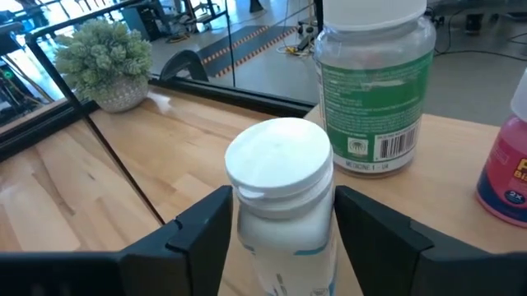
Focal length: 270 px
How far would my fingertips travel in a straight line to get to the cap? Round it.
roughly 2 centimetres
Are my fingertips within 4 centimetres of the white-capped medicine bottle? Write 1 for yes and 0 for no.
1
